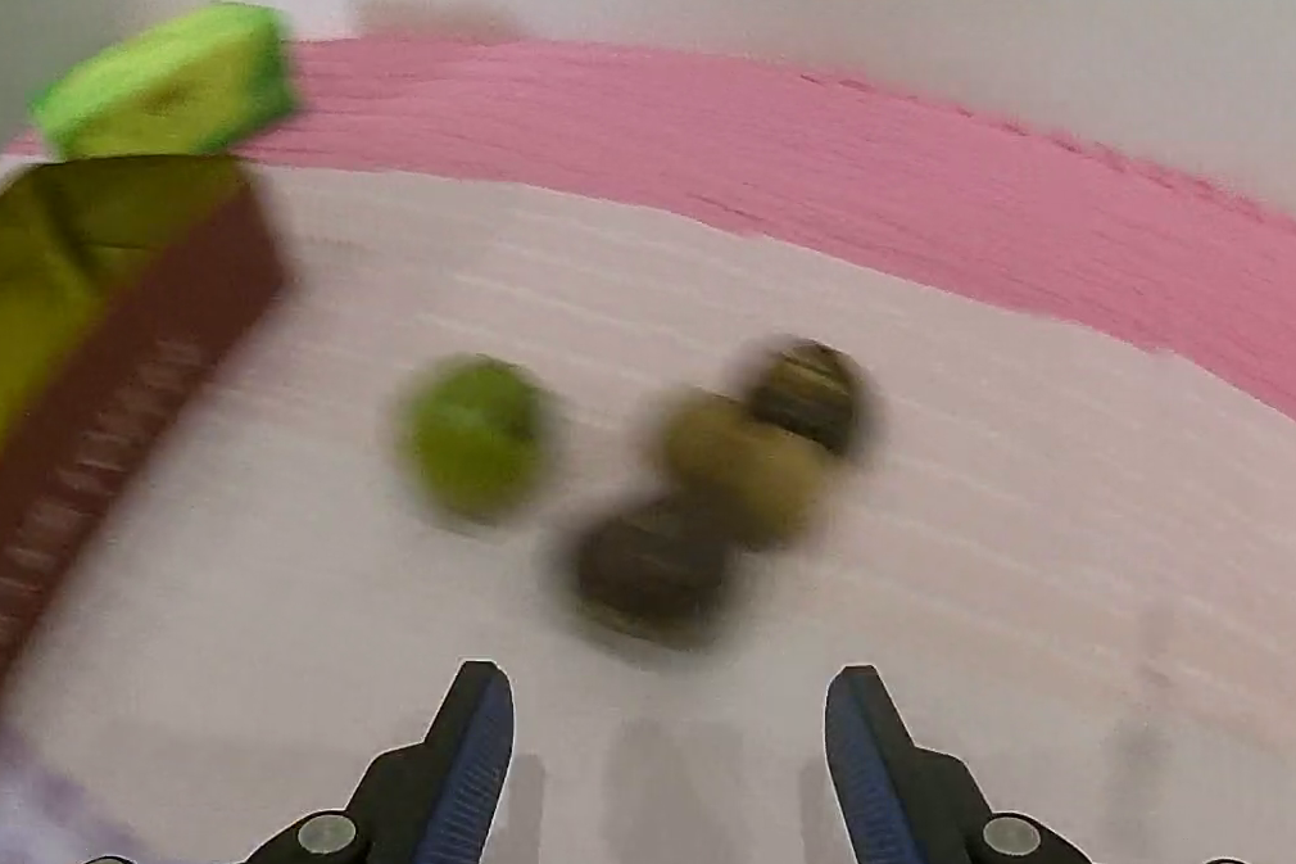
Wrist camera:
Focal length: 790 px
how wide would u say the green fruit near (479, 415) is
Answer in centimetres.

3.3 cm

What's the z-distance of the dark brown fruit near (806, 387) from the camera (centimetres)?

19.0 cm

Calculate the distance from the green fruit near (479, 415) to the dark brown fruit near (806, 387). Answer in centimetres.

7.8 cm

